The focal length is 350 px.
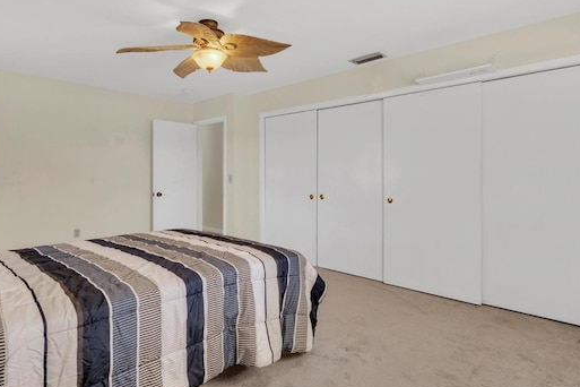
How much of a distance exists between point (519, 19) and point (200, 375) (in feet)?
10.8

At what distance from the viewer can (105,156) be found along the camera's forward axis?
4530 millimetres

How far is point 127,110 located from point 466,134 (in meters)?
4.19

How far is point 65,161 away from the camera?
417 centimetres

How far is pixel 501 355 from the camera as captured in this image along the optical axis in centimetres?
224

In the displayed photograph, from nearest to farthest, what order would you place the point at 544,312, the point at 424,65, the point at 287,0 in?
the point at 287,0 < the point at 544,312 < the point at 424,65

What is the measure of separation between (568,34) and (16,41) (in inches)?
176

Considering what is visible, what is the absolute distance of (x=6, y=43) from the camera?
2972mm

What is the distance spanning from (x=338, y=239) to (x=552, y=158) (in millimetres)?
2135

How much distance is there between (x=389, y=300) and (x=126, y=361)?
2.40m

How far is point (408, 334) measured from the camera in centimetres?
252

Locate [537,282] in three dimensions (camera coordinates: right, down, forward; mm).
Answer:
(1961, 704, 2853)

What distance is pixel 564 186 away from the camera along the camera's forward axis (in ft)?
8.90

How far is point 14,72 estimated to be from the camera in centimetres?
375

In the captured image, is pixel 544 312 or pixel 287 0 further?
pixel 544 312

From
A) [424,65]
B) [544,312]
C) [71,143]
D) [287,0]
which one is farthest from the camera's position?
[71,143]

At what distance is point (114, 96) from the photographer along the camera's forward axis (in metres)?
4.59

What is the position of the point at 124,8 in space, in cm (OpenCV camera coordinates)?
(-117, -130, 239)

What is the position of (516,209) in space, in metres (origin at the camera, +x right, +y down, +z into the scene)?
(1.84, 0.13, 2.93)

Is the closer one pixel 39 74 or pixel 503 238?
pixel 503 238

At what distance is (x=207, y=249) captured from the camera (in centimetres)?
222

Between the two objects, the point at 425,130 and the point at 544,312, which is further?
the point at 425,130

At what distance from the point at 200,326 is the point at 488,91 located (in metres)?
2.92
